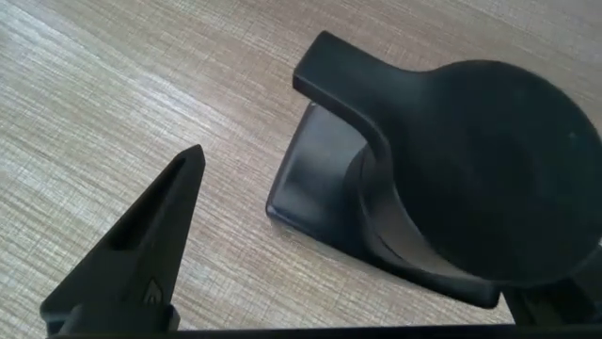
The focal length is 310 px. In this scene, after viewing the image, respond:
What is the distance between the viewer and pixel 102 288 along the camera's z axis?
2.58 inches

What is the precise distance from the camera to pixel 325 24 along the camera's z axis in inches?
7.32

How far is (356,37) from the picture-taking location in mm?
185

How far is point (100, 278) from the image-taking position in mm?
68

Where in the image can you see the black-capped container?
(451, 179)

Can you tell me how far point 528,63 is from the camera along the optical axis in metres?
0.194
